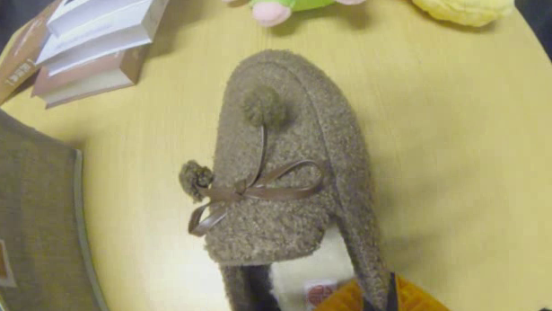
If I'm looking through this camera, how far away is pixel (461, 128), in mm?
279 mm
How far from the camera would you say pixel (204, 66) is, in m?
0.324 m
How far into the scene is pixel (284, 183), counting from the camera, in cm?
12.4 cm
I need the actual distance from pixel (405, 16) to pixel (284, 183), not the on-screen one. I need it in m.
0.362 m
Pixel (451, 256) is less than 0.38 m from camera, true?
yep
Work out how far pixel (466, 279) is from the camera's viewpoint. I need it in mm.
218 mm
